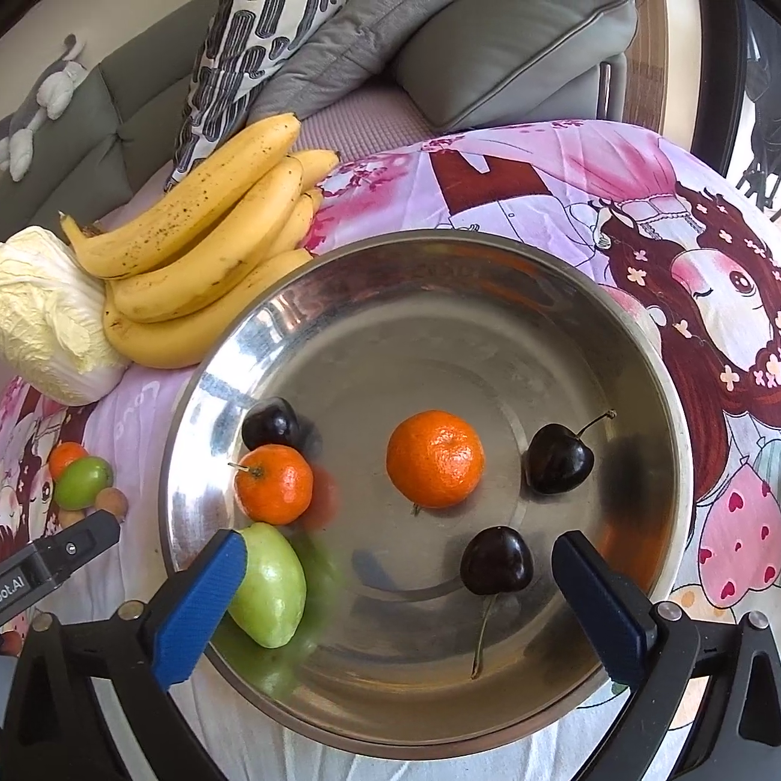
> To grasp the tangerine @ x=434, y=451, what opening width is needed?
approx. 1.5 inches
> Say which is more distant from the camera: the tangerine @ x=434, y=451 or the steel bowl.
the steel bowl
